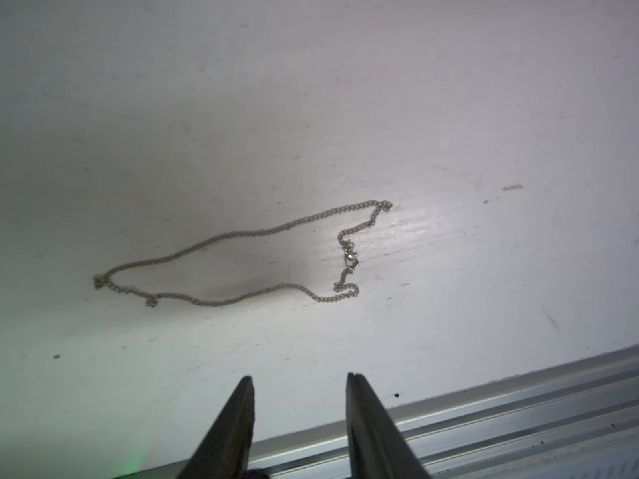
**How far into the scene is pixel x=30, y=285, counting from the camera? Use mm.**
110mm.

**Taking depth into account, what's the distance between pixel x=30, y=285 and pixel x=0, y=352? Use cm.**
3.9cm.

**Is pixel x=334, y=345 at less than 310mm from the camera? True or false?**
True.

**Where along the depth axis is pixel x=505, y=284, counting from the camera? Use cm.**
15.1cm.

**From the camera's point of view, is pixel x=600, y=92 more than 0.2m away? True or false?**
False.

